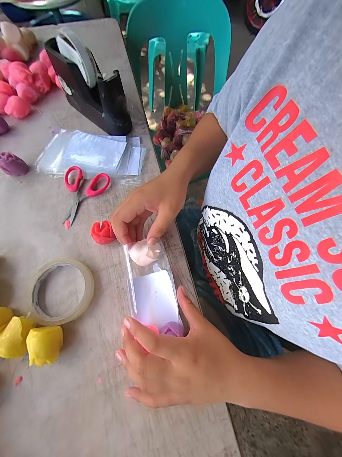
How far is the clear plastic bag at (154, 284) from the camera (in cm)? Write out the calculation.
Endpoints: (158, 243), (178, 336)
Actual span ≈ 13.6 cm
Span in the image = √((178 - 158)² + (336 - 243)²) = 95 px
Focal length ≈ 180 px
Distance from the camera = focal length · actual span / span in the image = 180 · 13.6 / 95 = 25.8 cm
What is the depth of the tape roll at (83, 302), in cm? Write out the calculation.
Endpoints: (62, 258), (61, 325)
Actual span ≈ 9.8 cm
Span in the image = √((62 - 61)² + (325 - 258)²) = 67 px
Distance from the camera = focal length · actual span / span in the image = 180 · 9.8 / 67 = 26.3 cm
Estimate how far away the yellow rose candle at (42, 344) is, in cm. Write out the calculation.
Endpoints: (43, 326), (43, 365)
Actual span ≈ 5.0 cm
Span in the image = 365 - 326 = 39 px
Distance from the camera = focal length · actual span / span in the image = 180 · 5.0 / 39 = 23.1 cm
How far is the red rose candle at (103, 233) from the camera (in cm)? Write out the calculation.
Endpoints: (97, 221), (106, 244)
Actual span ≈ 3.8 cm
Span in the image = √((106 - 97)² + (244 - 221)²) = 25 px
Distance from the camera = focal length · actual span / span in the image = 180 · 3.8 / 25 = 27.4 cm
